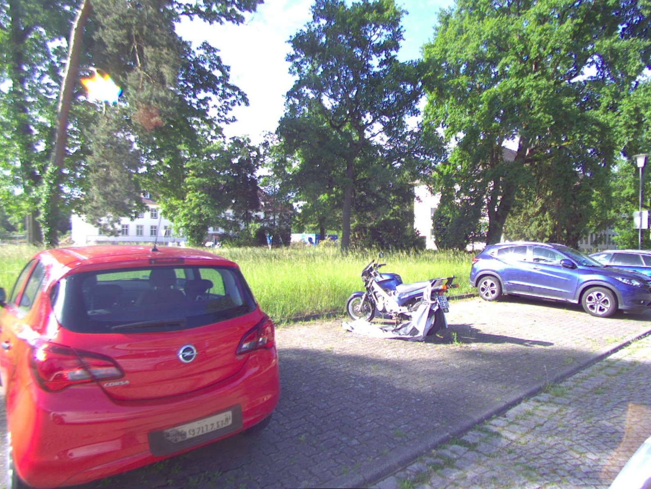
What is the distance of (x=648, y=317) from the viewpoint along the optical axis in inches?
344

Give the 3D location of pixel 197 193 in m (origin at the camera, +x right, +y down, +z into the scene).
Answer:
(-14.84, -5.70, 47.19)

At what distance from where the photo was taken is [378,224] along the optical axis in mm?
35662

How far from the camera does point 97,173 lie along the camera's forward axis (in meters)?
18.7

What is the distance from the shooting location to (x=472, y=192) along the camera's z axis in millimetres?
29516

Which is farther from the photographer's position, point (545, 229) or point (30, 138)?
point (545, 229)

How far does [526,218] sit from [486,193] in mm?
21523

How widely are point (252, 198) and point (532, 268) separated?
44021 mm

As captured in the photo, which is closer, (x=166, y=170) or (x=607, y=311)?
(x=607, y=311)

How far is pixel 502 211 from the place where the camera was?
31423mm

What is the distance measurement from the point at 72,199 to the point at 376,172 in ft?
65.3

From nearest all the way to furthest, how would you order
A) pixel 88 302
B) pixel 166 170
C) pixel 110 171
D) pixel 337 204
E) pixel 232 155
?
pixel 88 302 < pixel 110 171 < pixel 166 170 < pixel 337 204 < pixel 232 155

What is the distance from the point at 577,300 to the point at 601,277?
0.70m

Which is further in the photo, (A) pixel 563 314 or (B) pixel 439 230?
(B) pixel 439 230

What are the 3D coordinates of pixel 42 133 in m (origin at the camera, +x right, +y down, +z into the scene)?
(-15.58, -5.89, 22.61)

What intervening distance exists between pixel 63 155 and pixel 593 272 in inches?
1084

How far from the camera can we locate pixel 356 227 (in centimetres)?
3869

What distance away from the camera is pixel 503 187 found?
27.5m

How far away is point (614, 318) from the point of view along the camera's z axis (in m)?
8.46

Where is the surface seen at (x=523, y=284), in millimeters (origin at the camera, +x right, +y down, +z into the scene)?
(5048, 973, 10183)

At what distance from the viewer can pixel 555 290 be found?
9.58 metres

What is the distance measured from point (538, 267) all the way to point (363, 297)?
5143 mm

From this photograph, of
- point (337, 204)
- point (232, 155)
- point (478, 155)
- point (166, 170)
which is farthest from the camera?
point (232, 155)
